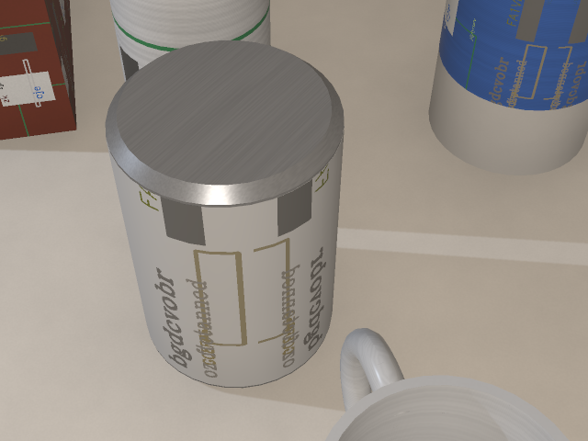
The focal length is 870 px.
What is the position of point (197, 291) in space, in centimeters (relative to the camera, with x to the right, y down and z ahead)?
(-3.1, 2.3, 28.0)

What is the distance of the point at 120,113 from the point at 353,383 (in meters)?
0.113

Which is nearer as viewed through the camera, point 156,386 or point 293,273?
point 293,273

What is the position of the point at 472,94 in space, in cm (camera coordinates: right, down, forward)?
(7.8, -5.5, 37.9)

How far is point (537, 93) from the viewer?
36.4cm

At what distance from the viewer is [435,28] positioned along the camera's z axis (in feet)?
1.555

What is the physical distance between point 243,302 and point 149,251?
3.5cm

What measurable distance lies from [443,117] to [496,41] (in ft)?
0.193

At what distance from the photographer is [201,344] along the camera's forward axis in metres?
0.305

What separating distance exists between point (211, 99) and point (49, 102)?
0.527ft

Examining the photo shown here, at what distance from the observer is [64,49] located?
16.50 inches

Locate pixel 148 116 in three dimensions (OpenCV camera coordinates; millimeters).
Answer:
(-44, -32, 265)

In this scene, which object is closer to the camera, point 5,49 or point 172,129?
point 172,129

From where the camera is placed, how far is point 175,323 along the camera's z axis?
0.991 ft

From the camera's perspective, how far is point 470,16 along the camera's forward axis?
356 millimetres

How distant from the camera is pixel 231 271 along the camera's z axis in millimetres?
270

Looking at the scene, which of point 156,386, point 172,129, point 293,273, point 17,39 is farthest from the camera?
point 17,39

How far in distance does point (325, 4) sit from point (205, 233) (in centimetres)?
26.6

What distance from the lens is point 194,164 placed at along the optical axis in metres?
0.252

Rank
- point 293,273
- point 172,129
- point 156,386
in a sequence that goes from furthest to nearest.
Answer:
point 156,386
point 293,273
point 172,129

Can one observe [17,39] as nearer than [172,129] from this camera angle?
No

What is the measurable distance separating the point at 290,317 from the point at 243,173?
0.230 ft

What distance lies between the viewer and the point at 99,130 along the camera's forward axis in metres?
0.420
